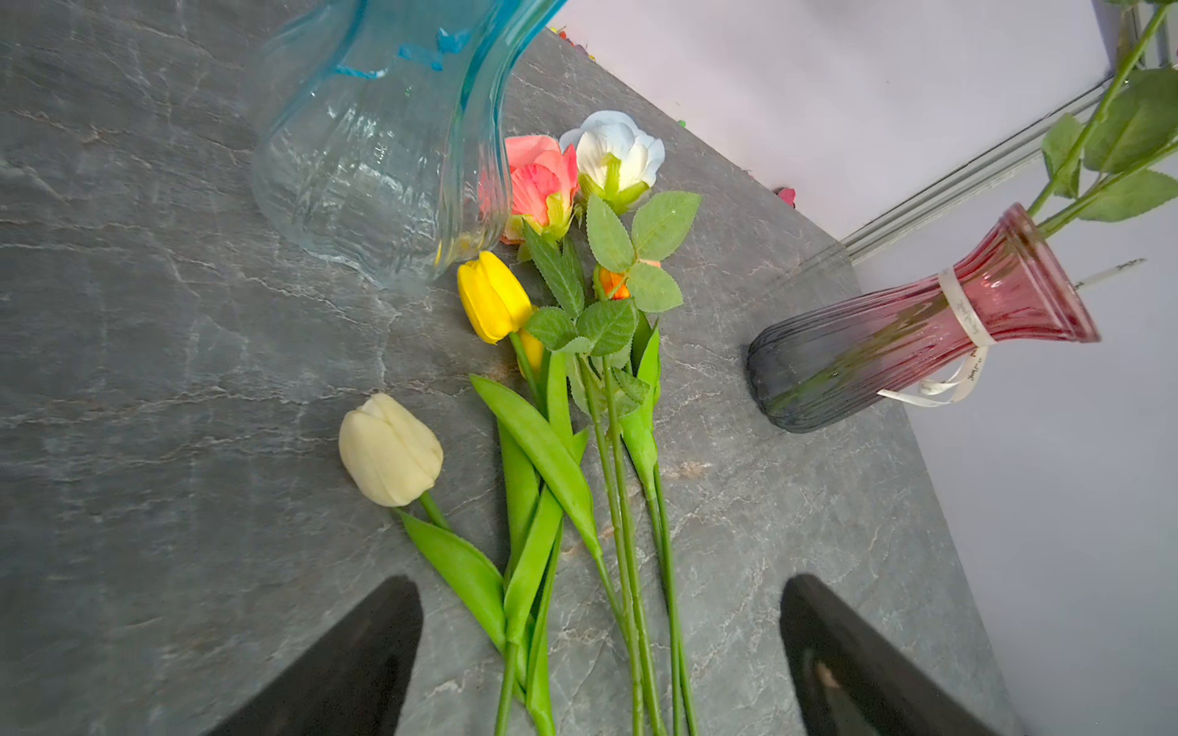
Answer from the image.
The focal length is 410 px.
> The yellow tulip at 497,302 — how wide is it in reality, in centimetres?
My estimate is 3.2 cm.
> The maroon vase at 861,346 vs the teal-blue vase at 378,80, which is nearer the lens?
The teal-blue vase, I think.
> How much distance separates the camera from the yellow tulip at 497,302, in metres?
About 0.216 m from the camera.
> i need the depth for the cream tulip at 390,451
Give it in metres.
The camera is 0.167 m from the cream tulip at 390,451.
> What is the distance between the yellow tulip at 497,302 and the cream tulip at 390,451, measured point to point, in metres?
approx 0.086 m
